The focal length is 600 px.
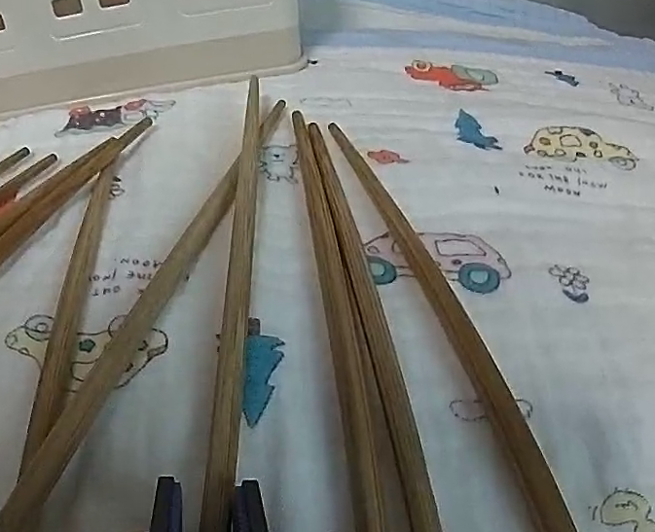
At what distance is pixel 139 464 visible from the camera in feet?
0.43

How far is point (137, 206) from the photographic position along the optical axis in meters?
0.21

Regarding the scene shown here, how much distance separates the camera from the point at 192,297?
6.80 inches

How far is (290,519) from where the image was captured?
0.12 meters

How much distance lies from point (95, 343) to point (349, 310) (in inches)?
2.85

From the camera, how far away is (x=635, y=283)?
0.18m

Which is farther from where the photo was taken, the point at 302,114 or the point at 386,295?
the point at 302,114

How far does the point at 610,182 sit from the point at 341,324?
5.52 inches

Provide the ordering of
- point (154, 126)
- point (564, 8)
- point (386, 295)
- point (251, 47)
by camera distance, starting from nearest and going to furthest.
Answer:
point (386, 295) < point (154, 126) < point (251, 47) < point (564, 8)

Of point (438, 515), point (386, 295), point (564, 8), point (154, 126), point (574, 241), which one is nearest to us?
point (438, 515)

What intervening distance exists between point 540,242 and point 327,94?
0.12 m

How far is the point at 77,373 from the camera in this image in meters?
0.15

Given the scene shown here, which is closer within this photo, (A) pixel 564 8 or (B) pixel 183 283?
(B) pixel 183 283

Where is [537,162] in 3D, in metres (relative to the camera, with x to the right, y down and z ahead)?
(0.087, -0.043, 0.233)

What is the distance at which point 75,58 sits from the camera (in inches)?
10.12

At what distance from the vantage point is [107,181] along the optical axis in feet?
0.70

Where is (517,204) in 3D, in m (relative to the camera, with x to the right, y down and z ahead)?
(0.070, -0.023, 0.211)

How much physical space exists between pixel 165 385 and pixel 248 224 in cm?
6.4

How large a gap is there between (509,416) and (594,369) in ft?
0.12

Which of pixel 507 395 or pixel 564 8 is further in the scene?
pixel 564 8

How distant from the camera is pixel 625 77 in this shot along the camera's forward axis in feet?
1.01

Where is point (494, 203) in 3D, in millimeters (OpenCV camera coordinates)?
(61, -23, 212)

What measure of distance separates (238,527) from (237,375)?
0.168ft
